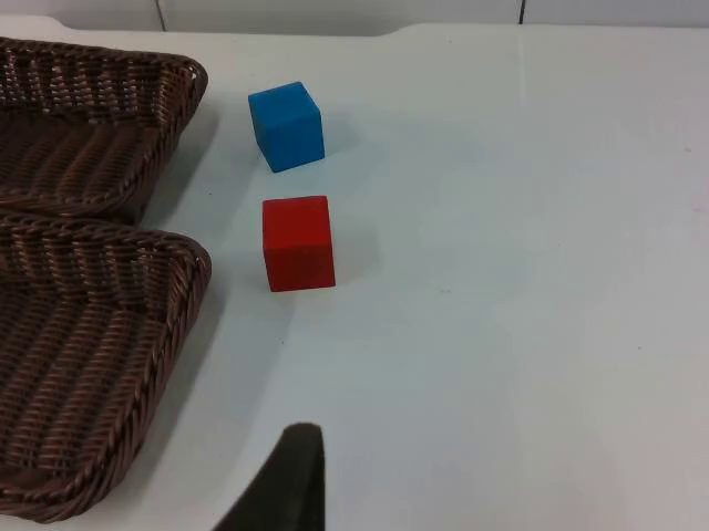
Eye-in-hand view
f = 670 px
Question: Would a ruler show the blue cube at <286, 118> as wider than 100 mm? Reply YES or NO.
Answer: NO

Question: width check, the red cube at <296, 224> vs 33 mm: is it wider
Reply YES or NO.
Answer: YES

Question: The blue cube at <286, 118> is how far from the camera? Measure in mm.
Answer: approximately 551 mm

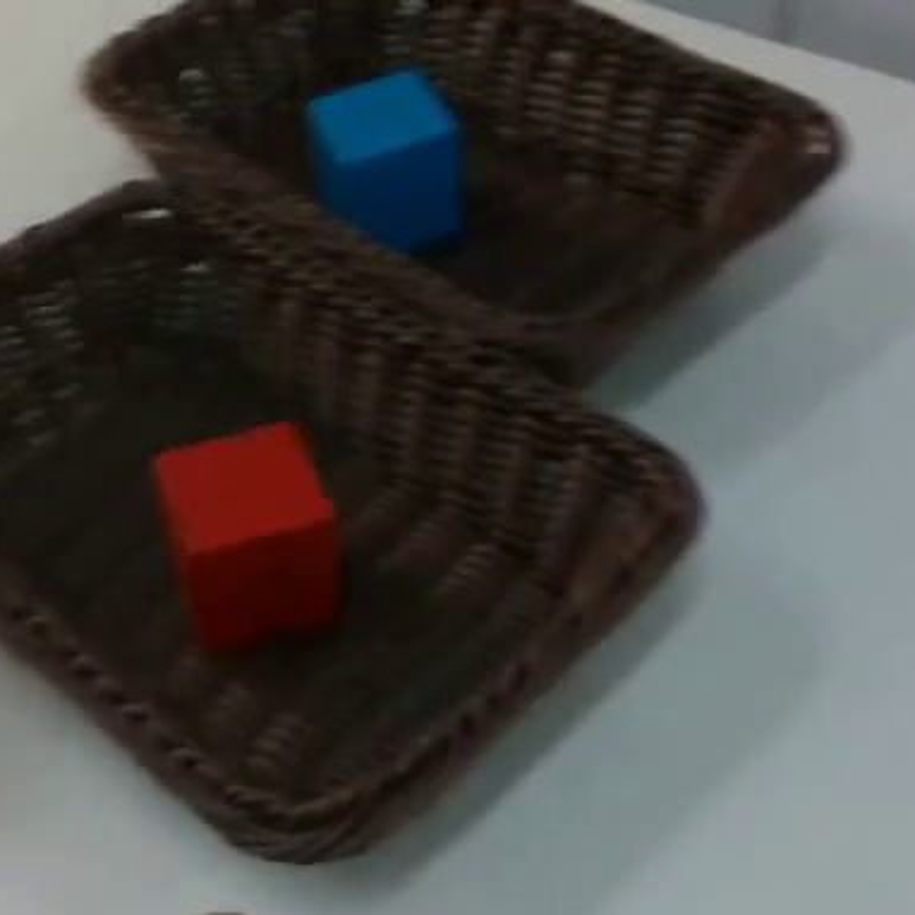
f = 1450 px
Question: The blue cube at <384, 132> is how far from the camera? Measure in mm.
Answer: approximately 595 mm

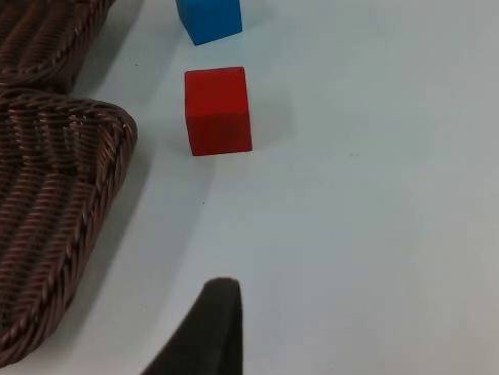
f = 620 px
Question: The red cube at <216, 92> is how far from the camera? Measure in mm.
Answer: approximately 475 mm

